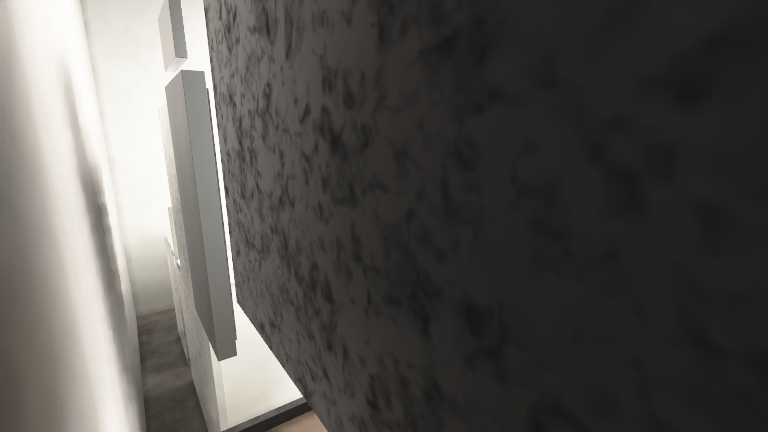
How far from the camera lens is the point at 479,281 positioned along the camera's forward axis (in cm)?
25.9

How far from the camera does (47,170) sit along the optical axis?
0.701 m

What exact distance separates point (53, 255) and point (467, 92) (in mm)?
740

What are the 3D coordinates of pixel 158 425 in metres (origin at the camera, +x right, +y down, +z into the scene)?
(-1.470, 1.365, 2.446)

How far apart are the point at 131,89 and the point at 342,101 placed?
4.103 meters

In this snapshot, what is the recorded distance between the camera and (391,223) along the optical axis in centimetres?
33.7

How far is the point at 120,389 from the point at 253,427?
0.477 metres

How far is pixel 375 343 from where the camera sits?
1.288ft

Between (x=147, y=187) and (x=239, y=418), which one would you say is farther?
(x=147, y=187)

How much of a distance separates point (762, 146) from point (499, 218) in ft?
0.403

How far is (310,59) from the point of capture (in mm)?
426

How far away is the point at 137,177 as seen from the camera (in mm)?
3708

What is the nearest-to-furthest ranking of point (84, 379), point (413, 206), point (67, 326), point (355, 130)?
1. point (413, 206)
2. point (355, 130)
3. point (67, 326)
4. point (84, 379)

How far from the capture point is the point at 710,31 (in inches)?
5.61

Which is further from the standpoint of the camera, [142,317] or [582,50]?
[142,317]

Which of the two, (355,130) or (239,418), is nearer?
(355,130)

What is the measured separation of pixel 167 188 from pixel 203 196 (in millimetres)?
3041

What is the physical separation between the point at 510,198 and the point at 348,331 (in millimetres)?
286

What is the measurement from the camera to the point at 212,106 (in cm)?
397.6

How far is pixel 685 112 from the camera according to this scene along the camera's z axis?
0.499 ft

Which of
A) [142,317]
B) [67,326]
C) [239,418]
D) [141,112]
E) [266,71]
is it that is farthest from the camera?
[142,317]

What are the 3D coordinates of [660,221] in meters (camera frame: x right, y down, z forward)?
(0.121, 0.002, 0.165)

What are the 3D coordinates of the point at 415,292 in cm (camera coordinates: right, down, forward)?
(2.7, 6.6, 32.2)
